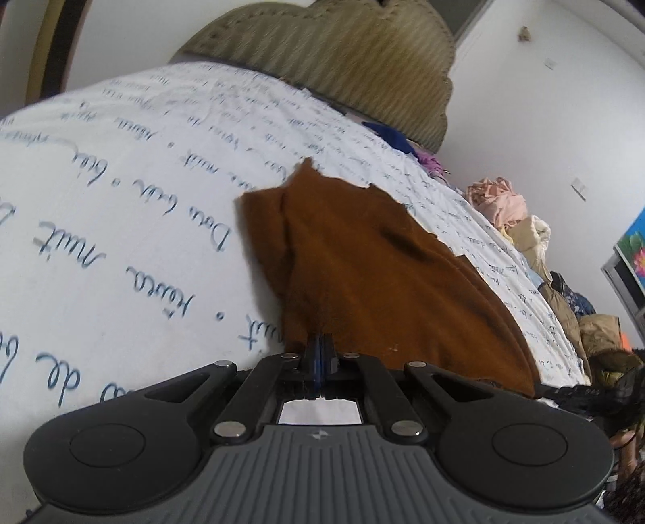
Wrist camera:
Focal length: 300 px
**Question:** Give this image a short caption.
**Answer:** Gripper facing brown cloth on a bed

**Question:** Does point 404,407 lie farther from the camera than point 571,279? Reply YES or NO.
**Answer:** NO

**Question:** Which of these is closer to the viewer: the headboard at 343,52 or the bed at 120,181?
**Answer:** The bed

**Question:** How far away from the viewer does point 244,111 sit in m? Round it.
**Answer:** 0.38 metres

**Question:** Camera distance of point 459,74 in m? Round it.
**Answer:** 1.65 metres

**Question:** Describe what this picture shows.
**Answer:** A black gripper is held in front of a crumpled brown cloth on a bed with a white sheet covered in blue handwriting-style print, with more fabric items piled along the far edge.

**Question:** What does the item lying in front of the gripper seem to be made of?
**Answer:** It seems to be made of soft fabric.

